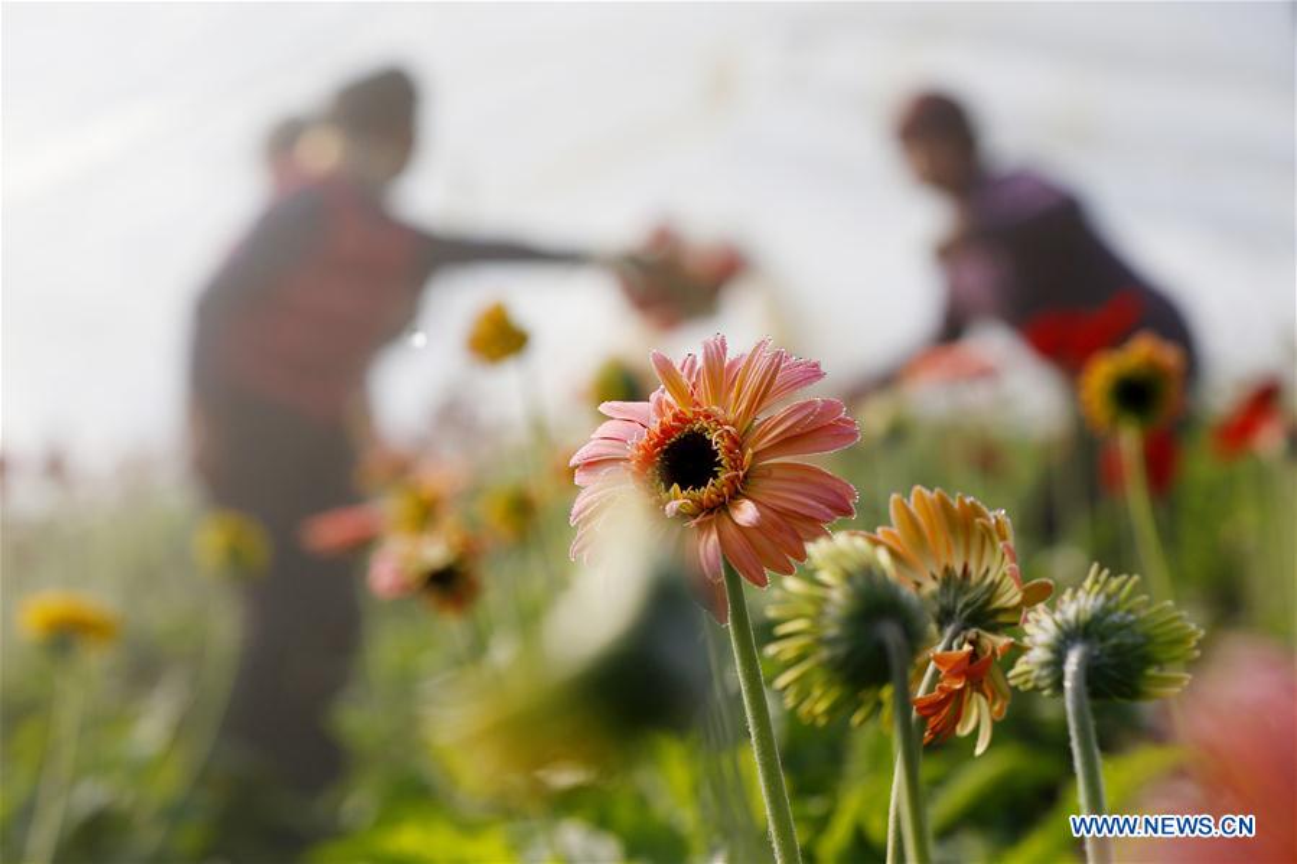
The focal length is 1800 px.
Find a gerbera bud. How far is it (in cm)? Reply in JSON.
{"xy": [841, 629], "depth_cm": 64.0}
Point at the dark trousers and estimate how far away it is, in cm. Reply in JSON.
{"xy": [293, 587], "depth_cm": 324.7}
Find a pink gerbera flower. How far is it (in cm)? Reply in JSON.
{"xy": [722, 457], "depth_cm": 67.0}
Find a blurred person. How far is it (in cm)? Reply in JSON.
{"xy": [312, 403], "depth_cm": 324.5}
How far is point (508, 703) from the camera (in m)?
0.51
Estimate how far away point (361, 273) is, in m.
3.00
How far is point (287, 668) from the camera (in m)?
3.20
